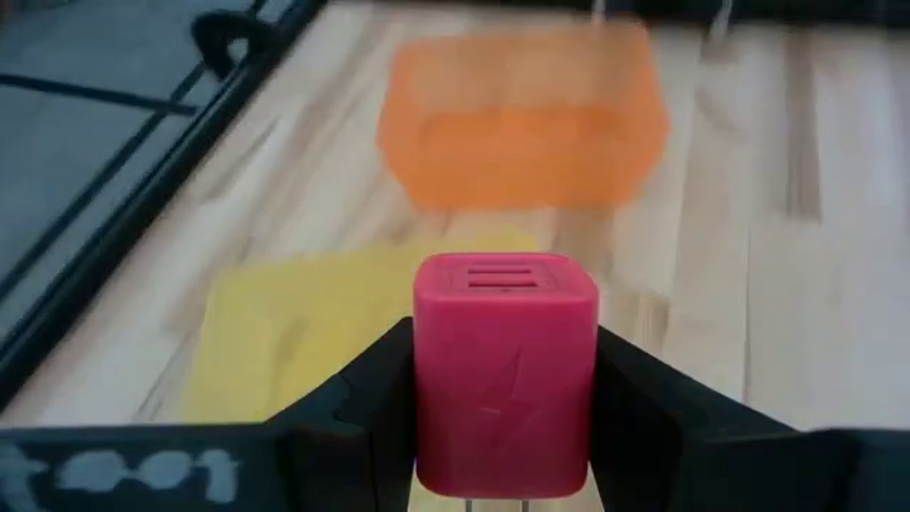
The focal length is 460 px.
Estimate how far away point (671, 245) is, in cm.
32.2
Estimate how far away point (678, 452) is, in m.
0.063
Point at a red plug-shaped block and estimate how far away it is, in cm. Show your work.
Position in the image: (504, 305)
Opposite edges: (417, 376), (592, 376)
Size in pixels = 592 - 417 = 175 px
True size ≈ 3.2 cm
Depth = focal length · true size / size in pixels = 460 · 3.2 / 175 = 8.4 cm
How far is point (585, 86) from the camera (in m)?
0.374
